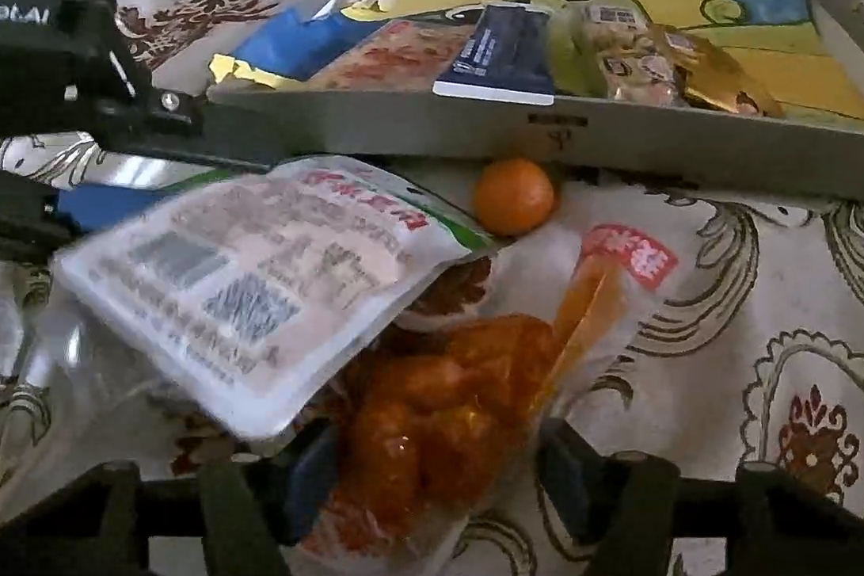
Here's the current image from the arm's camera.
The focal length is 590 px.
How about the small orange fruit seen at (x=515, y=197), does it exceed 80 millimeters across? no
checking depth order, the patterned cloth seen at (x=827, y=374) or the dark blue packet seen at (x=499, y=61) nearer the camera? patterned cloth
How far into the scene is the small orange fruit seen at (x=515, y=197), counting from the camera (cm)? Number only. 23.1
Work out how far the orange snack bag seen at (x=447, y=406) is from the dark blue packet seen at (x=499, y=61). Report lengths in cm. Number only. 16.2
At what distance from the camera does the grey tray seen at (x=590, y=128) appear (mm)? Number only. 221
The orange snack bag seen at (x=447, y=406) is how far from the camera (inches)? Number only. 5.4
